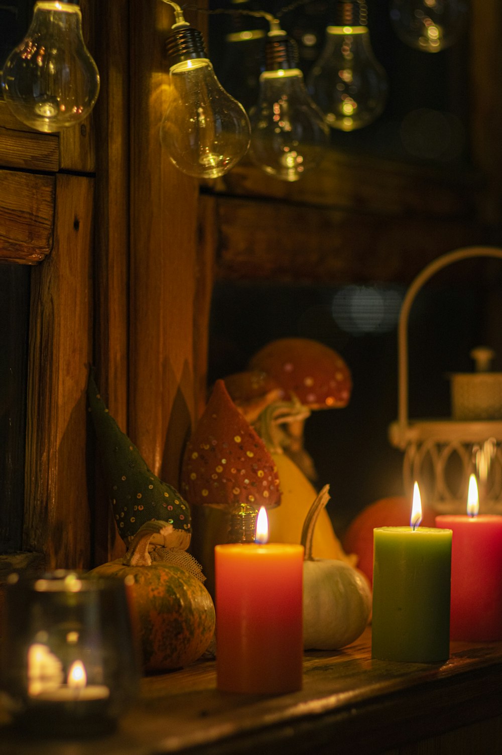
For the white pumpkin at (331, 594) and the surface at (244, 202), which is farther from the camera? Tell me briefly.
The surface at (244, 202) is the farther one.

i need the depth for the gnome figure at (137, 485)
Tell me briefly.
Roughly 114.0 cm.

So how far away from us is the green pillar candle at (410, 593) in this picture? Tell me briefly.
It's about 109.2 cm away.

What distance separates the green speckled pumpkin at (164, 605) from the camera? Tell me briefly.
I'd say 106.5 cm.

